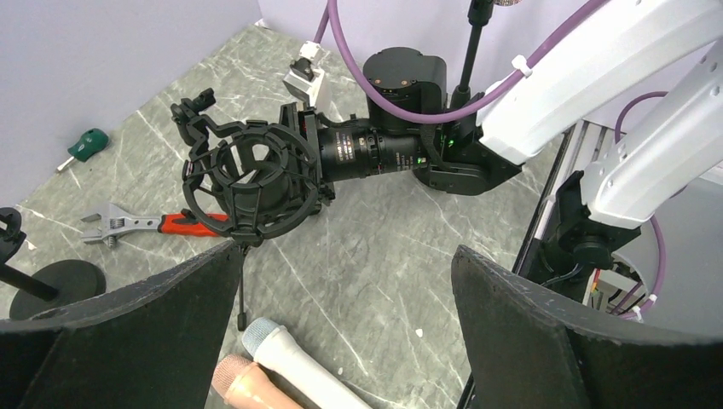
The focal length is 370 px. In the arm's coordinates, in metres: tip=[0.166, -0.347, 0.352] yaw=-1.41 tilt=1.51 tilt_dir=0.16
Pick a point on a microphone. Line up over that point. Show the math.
Microphone: at (274, 349)
Going straight down, the gripper lands at: (357, 392)
Error right in the picture ≈ -0.091 m
Error up in the picture ≈ 0.035 m
Picture right, in the arm's axes = (cos(yaw), sin(yaw)) = (cos(-1.41), sin(-1.41)) = (0.160, -0.987)
Picture up, in the arm's axes = (-sin(yaw), cos(yaw)) = (0.987, 0.160)
Move = error right × picture right + error up × picture up = -0.091 × (0.160, -0.987) + 0.035 × (0.987, 0.160) = (0.020, 0.095) m
Target = tip + move = (0.166, -0.347) + (0.020, 0.095) = (0.186, -0.252) m
Distance to move = √(0.020² + 0.095²) = 0.097 m
Lined up before the move (within 0.02 m)? 0.097 ≥ 0.02, so no
